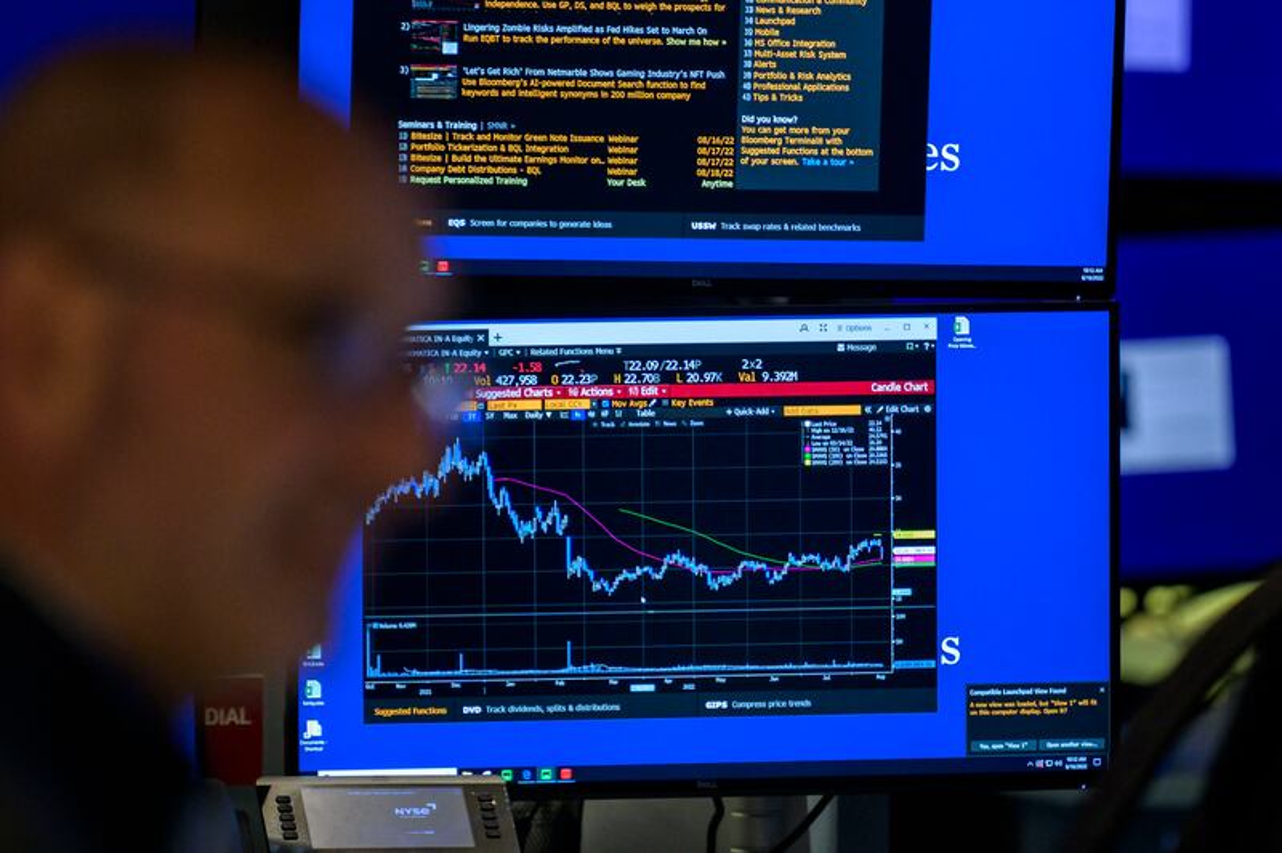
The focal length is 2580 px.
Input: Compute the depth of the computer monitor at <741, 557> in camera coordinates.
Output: Around 1.70 m.
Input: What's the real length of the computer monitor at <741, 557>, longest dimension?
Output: I make the computer monitor at <741, 557> about 0.51 m.
